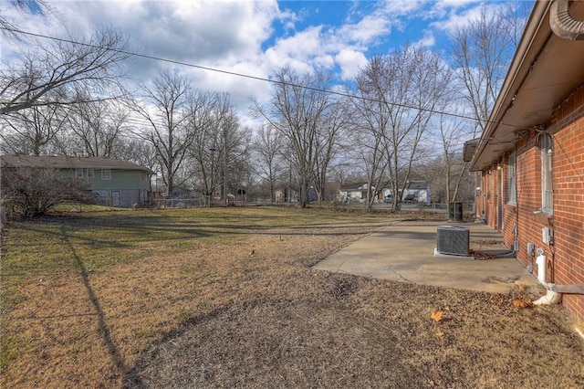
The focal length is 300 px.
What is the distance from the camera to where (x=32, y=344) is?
2.76 m

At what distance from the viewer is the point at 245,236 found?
396 inches

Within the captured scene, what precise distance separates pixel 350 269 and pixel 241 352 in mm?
3094

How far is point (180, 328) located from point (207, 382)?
1.02m

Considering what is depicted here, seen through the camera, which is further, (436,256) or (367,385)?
(436,256)

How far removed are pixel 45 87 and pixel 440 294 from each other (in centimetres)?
1453

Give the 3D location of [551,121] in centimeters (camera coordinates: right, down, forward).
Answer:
(330, -92, 385)

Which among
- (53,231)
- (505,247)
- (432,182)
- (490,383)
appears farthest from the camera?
(432,182)

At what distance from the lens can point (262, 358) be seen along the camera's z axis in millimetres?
2533

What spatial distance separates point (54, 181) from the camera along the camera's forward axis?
1289cm

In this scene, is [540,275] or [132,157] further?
[132,157]

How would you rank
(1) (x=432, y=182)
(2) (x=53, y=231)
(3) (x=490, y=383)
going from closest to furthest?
(3) (x=490, y=383)
(2) (x=53, y=231)
(1) (x=432, y=182)

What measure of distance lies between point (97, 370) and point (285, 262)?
3842 millimetres

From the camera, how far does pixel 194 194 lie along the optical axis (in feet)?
136

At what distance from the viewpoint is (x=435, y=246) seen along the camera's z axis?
7.43 metres

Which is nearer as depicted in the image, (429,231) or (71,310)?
(71,310)

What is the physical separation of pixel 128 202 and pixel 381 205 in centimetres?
2728

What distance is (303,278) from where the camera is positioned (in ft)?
15.9

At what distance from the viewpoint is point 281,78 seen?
29000 mm

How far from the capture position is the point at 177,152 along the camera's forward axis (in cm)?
3562

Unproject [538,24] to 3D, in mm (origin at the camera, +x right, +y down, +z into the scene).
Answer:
(1577, -1088, 1938)

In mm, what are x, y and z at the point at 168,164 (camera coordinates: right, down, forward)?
(-14165, -3398, 34750)

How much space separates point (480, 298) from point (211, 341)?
3225 mm
